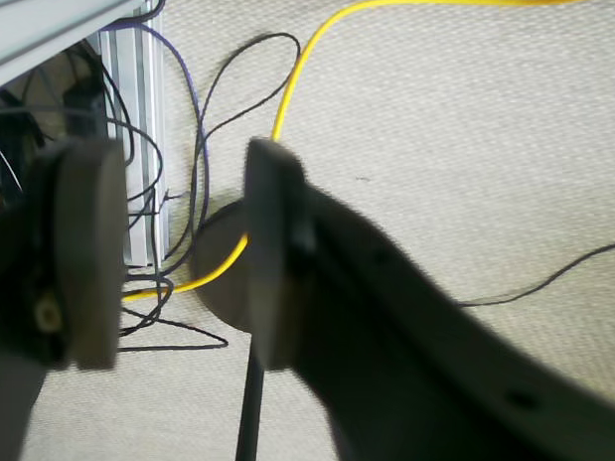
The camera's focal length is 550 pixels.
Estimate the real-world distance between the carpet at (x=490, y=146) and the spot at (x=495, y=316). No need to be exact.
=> 25 centimeters
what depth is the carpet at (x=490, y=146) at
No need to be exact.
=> 69 centimeters
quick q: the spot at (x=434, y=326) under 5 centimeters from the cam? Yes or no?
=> no
